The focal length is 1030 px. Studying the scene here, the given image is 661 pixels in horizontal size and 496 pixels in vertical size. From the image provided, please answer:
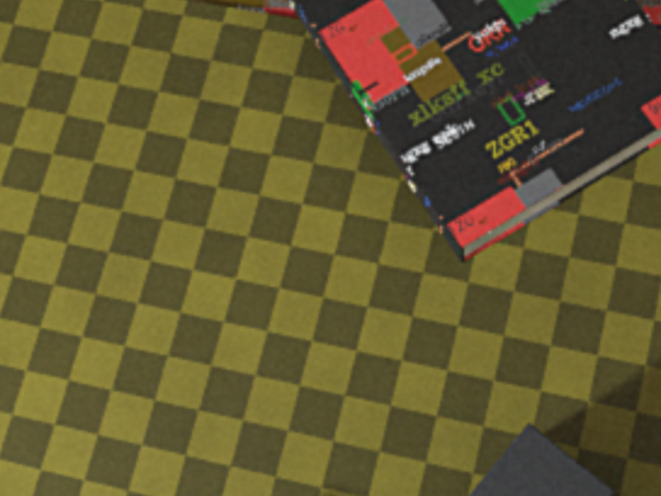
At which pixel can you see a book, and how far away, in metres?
(477,27), 0.513 metres

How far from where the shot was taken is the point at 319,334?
0.497m

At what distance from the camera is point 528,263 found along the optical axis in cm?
49.4

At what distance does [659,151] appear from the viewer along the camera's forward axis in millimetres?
503

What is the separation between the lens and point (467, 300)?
492 millimetres

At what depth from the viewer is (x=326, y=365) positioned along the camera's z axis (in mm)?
491

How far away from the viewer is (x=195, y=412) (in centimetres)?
49.3
